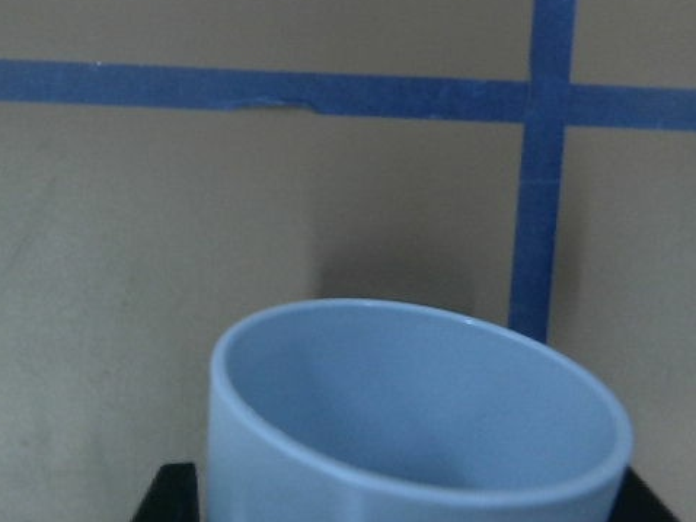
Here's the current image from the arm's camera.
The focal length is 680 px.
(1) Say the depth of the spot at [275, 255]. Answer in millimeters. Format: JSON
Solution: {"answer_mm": 168}
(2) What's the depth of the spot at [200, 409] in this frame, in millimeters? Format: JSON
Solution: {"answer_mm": 176}
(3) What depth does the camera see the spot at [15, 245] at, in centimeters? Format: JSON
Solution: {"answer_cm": 16.8}
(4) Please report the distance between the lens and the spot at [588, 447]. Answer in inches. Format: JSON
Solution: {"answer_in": 5.9}
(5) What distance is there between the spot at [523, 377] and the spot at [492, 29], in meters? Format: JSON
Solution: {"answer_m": 0.082}
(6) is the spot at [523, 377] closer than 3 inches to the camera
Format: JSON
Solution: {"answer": false}
